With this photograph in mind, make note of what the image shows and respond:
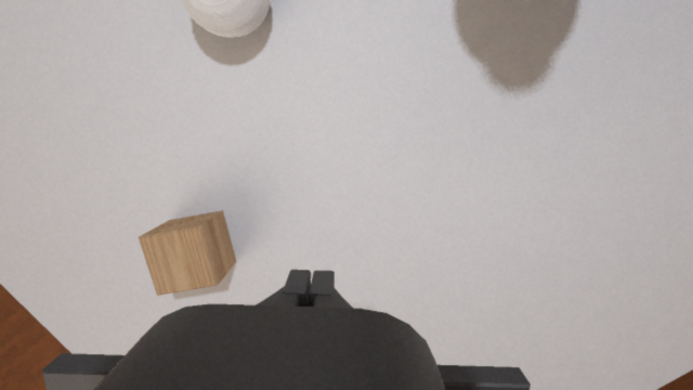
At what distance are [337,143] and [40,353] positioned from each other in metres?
1.476

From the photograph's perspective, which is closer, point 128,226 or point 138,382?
point 138,382

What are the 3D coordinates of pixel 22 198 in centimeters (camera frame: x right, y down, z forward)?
(-19.9, 0.2, 20.6)

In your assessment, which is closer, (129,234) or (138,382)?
(138,382)

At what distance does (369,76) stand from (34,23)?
0.188m

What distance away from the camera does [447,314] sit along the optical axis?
0.223 m

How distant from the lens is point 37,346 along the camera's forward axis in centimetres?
111.1

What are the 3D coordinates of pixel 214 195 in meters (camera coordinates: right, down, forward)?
(-0.081, 0.000, 0.206)

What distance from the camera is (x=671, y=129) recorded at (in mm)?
198

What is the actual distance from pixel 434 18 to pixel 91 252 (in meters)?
0.251

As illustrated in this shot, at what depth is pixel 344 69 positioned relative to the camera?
0.626 ft

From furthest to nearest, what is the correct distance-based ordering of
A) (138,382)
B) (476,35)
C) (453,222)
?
(453,222) → (476,35) → (138,382)

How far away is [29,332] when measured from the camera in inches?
43.33

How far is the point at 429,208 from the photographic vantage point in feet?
0.682

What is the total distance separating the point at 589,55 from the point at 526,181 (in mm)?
77

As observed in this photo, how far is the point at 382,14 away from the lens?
18.5 cm

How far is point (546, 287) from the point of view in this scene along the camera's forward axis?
219 millimetres
